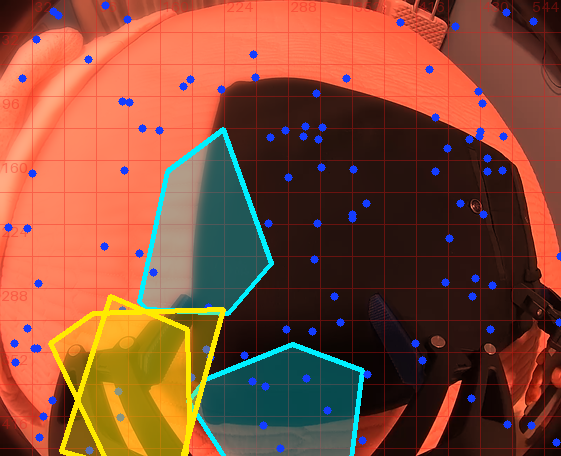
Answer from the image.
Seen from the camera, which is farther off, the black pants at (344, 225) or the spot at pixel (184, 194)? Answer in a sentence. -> In terms of distance to the camera, between the black pants at (344, 225) and the spot at pixel (184, 194) the larger belongs to the spot at pixel (184, 194).
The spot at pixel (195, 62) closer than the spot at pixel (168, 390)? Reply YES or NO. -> NO
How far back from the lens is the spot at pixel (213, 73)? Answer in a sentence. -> The spot at pixel (213, 73) lies at roughly 9.4 inches from the camera.
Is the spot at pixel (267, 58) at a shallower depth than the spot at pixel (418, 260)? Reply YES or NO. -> NO
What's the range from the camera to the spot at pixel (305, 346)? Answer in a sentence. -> The depth of the spot at pixel (305, 346) is 4.3 inches.
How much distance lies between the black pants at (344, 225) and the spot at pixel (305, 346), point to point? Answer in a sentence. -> The black pants at (344, 225) and the spot at pixel (305, 346) are 3.1 inches apart.
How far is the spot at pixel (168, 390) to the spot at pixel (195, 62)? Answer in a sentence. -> The distance from the spot at pixel (168, 390) to the spot at pixel (195, 62) is 17.2 inches.
